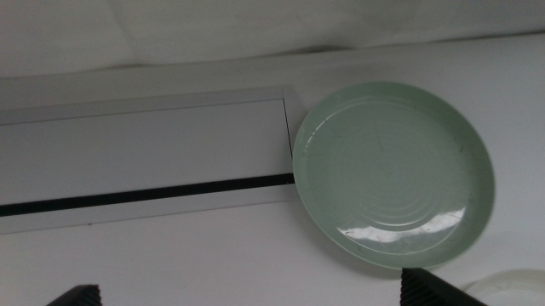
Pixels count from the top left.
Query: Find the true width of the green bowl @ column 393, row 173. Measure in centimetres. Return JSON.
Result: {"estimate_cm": 19.0}
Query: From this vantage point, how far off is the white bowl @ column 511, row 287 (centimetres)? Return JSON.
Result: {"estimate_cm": 33.1}
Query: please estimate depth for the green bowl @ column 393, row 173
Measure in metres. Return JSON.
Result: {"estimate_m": 0.374}
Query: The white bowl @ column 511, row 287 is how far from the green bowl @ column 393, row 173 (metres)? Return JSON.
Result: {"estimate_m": 0.136}
